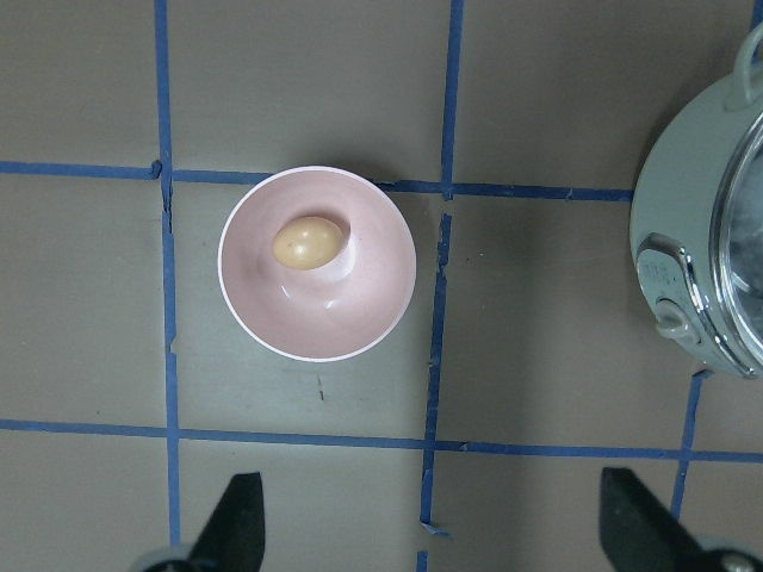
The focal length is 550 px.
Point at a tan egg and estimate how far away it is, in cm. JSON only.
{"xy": [308, 243], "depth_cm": 44.2}
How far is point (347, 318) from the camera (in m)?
0.47
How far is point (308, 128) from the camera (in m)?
0.46
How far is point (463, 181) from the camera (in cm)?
46.8
